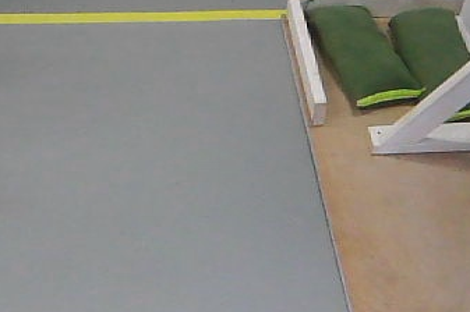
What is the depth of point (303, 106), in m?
1.941
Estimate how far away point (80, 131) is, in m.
1.931
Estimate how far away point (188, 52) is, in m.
2.154
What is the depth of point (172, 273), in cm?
160.1
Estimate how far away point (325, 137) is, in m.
1.863
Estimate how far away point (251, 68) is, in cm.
211.5
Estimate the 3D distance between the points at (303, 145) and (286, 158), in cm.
7.1
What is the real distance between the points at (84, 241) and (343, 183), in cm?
67.0
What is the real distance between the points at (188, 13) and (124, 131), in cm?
62.7
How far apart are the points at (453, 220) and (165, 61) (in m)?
1.007
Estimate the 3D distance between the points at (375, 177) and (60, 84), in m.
0.958
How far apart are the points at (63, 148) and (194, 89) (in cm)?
43.6
